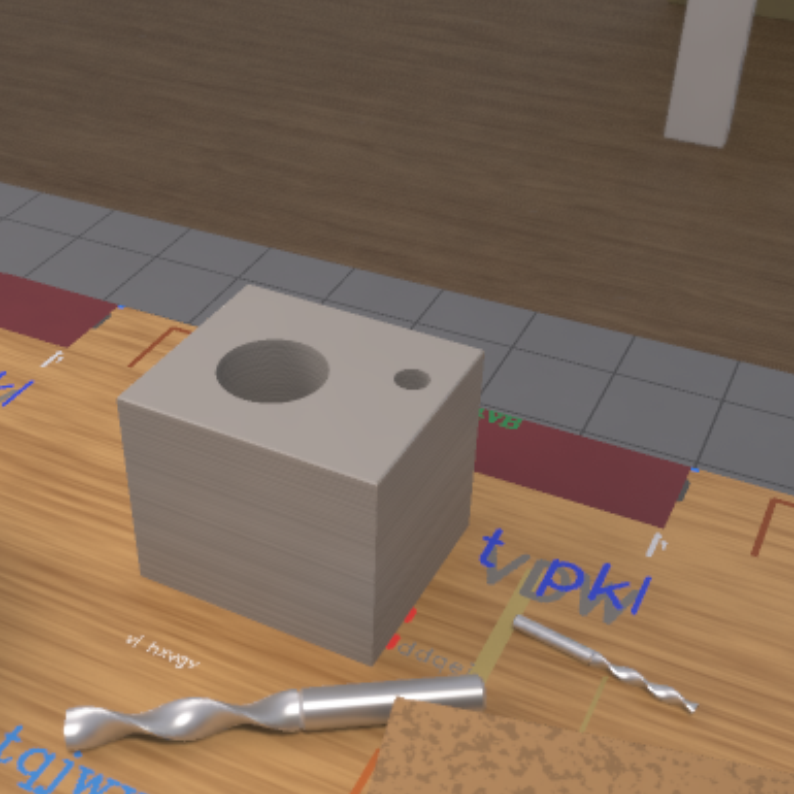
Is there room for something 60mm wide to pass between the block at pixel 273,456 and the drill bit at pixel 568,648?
no
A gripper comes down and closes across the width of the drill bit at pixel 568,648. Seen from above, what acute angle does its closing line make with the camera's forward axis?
about 34 degrees
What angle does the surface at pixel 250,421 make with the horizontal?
about 0 degrees
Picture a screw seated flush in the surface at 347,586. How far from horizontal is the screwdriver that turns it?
about 0 degrees
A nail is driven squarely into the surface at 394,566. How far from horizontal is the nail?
about 0 degrees
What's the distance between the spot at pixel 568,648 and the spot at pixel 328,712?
about 70mm
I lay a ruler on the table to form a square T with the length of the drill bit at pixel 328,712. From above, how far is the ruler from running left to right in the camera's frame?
about 80 degrees
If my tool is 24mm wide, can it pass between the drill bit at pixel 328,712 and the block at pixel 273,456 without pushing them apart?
no
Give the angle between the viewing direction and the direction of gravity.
about 55 degrees
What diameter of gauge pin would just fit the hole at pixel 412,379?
about 10mm
